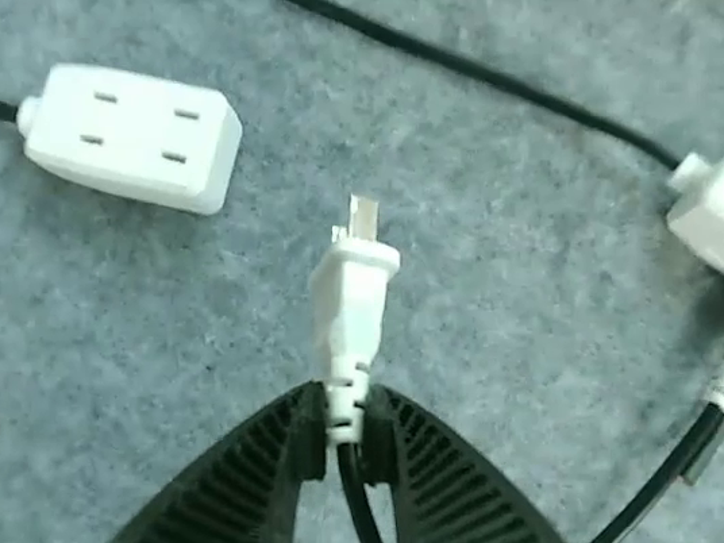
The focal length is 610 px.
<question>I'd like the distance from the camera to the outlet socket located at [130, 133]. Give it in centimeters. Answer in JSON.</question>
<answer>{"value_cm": 15.7}</answer>
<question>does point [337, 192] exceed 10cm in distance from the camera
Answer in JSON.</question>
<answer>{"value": true}</answer>
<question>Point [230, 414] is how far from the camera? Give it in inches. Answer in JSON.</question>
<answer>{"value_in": 6.5}</answer>
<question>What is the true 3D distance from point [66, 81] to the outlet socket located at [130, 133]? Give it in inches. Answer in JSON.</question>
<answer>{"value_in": 0.9}</answer>
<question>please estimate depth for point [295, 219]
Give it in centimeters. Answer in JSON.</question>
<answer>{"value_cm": 17.5}</answer>
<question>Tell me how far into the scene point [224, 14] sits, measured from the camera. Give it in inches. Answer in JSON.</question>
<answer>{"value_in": 7.3}</answer>
